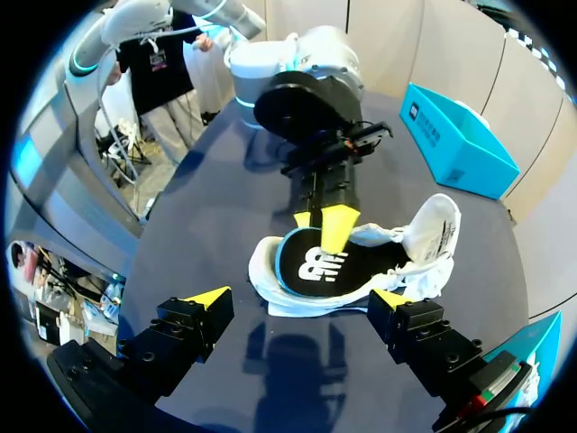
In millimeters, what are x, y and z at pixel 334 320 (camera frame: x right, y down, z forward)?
(46, 134, 230)

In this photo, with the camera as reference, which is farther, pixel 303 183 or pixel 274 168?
pixel 274 168

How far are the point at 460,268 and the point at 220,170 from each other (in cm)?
53.4

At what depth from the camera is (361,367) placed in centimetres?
19.1

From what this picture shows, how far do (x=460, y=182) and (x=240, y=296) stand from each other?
1.760 ft

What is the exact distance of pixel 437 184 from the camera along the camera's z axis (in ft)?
1.207

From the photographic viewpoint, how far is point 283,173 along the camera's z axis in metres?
0.221

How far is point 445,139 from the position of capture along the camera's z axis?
1.038 ft

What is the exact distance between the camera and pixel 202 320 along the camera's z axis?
69 mm

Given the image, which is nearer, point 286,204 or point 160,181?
point 286,204

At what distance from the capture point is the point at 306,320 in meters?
0.230

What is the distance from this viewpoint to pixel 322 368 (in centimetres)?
19.4

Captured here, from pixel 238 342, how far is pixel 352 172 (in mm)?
250

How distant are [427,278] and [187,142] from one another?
138.5 centimetres

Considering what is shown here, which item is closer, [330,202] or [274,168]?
[330,202]

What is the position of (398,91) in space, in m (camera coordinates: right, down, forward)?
(0.895, -1.193, 1.265)

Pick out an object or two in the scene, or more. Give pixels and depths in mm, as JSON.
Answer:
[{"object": "insole", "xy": [317, 263], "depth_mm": 151}]

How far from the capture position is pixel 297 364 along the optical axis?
0.197m
